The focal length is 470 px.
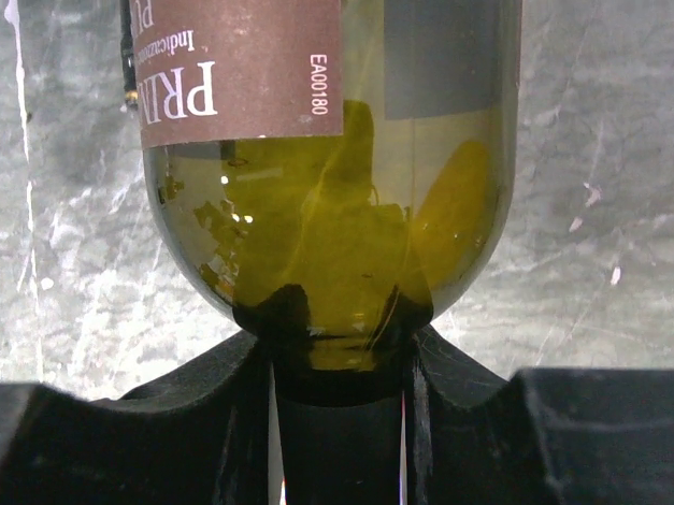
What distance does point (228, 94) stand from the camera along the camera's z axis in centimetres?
7.1

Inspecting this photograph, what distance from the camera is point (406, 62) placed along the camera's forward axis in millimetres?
67

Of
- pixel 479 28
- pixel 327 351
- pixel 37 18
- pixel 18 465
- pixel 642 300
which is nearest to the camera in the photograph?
pixel 18 465

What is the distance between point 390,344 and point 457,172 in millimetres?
36

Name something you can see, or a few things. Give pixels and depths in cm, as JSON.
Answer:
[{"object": "wine bottle", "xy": [332, 211], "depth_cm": 7.4}]

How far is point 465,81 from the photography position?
7.0 centimetres

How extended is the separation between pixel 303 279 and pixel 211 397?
24mm

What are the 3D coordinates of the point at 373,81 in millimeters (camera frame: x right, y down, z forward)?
(5, -25, 68)

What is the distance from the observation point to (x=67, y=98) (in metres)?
0.283

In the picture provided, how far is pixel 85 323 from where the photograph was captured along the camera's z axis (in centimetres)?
29.9

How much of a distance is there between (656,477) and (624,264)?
0.222 metres

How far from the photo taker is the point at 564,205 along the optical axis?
22.0cm

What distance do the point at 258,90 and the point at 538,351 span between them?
21.2 centimetres

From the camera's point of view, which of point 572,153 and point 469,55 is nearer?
point 469,55

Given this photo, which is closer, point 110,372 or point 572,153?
point 572,153

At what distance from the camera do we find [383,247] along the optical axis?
7.8cm

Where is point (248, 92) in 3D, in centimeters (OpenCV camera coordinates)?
(-1.3, -2.4, 7.0)

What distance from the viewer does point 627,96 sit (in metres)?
0.207
